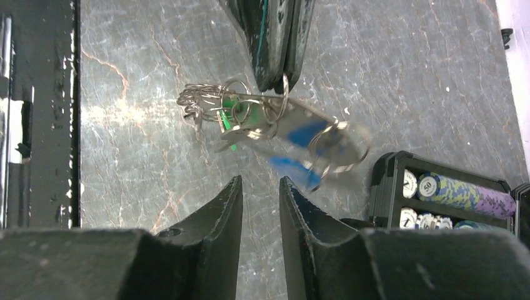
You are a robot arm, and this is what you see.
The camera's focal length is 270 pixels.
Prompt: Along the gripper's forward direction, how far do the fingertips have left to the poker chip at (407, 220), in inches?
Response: approx. 2.7 inches

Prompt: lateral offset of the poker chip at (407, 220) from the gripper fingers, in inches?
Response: 7.4 inches right

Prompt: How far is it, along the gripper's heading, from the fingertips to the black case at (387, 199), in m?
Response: approx. 0.086 metres

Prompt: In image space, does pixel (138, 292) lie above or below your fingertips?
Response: below

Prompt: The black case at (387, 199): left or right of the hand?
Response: right

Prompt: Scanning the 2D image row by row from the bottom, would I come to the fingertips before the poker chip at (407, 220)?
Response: no

